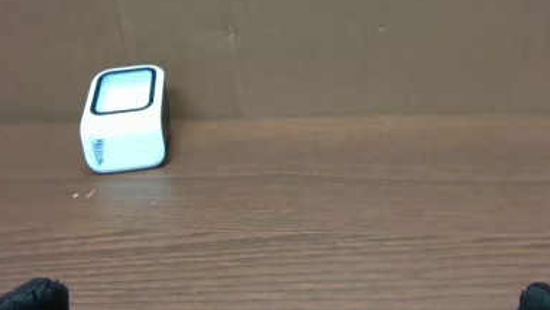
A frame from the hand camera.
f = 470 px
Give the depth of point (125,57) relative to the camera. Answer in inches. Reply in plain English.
Depth: 25.4 inches.
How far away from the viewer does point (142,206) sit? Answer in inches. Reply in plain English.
Roughly 18.9 inches.
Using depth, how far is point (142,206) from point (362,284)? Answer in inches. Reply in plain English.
They're about 9.4 inches apart.
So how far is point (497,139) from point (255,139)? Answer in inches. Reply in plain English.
That's roughly 11.2 inches.
